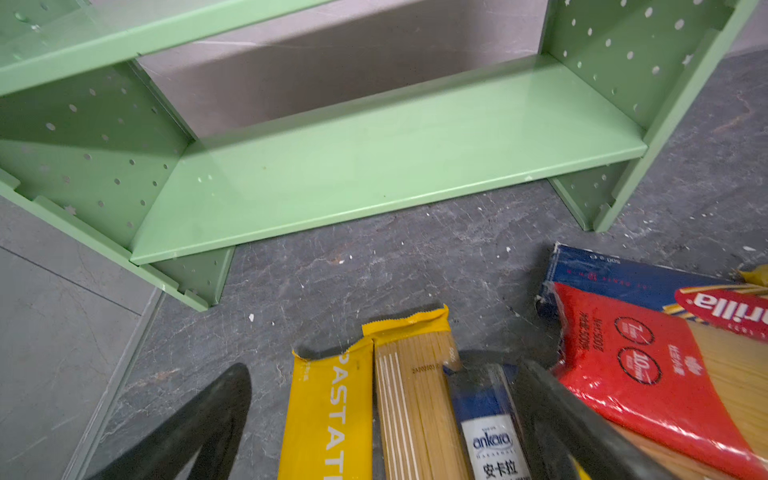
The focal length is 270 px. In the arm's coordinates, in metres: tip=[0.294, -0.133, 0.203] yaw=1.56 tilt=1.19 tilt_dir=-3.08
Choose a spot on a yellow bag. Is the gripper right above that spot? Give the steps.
Yellow bag: at (329, 424)
Spot straight below the gripper: (416, 437)
Gap right in the picture ≈ -0.076 m
Gap up in the picture ≈ 0.010 m
Picture right, in the arm's axes = (cos(yaw), sin(yaw)) = (cos(1.56), sin(1.56)) = (0.011, 1.000)
Picture up, in the arm's axes = (-sin(yaw), cos(yaw)) = (-1.000, 0.011)
Move = gap right × picture right + gap up × picture up = -0.076 × (0.011, 1.000) + 0.010 × (-1.000, 0.011) = (-0.011, -0.076) m
New position = tip + move = (0.294, -0.133) + (-0.011, -0.076) = (0.283, -0.209) m
Distance to move = √((-0.011)² + (-0.076)²) = 0.077 m
Lined up (within 0.02 m)? 0.077 ≥ 0.02, so no
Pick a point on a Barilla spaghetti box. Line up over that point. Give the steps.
Barilla spaghetti box: at (668, 289)
Spot straight below the gripper: (416, 437)
Gap right in the picture ≈ 0.222 m
Gap up in the picture ≈ 0.089 m
Picture right, in the arm's axes = (cos(yaw), sin(yaw)) = (cos(1.56), sin(1.56)) = (0.011, 1.000)
Picture up, in the arm's axes = (-sin(yaw), cos(yaw)) = (-1.000, 0.011)
Move = gap right × picture right + gap up × picture up = 0.222 × (0.011, 1.000) + 0.089 × (-1.000, 0.011) = (-0.087, 0.223) m
New position = tip + move = (0.294, -0.133) + (-0.087, 0.223) = (0.207, 0.090) m
Distance to move = √((-0.087)² + 0.223²) = 0.239 m
Already lined up (within 0.02 m)? 0.239 ≥ 0.02, so no
